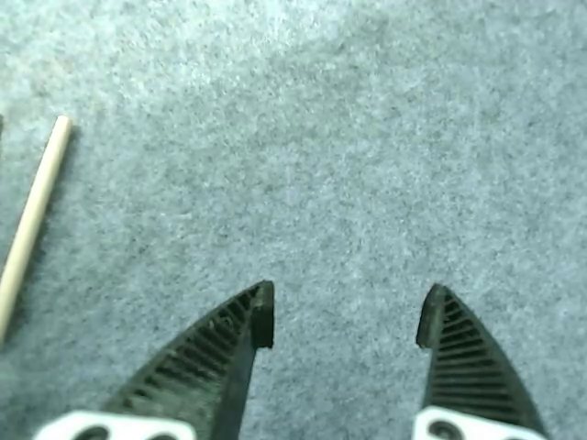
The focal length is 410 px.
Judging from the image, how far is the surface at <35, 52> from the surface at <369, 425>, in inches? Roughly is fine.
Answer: 7 inches
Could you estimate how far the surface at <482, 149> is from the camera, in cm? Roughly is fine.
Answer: 18 centimetres
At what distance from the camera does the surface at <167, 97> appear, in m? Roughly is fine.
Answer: 0.16 metres
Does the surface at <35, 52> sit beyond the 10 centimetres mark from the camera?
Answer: yes
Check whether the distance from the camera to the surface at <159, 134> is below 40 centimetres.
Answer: yes
